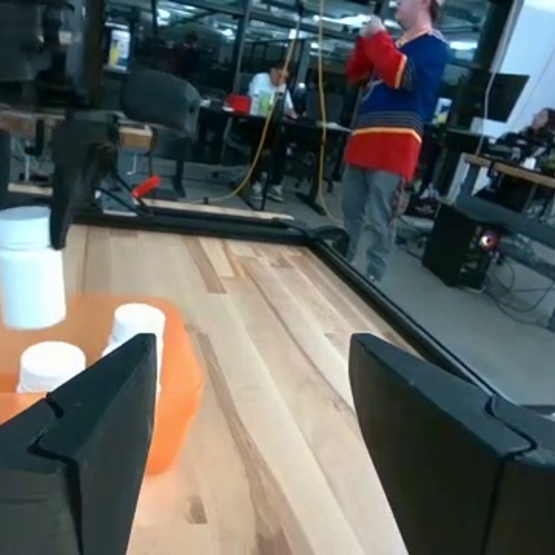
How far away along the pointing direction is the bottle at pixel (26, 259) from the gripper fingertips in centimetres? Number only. 18.6
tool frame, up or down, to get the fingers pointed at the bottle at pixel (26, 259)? down
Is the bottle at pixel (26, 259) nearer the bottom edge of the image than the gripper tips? no
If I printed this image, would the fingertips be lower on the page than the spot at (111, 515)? no
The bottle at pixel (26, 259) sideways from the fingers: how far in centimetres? left: 12.3
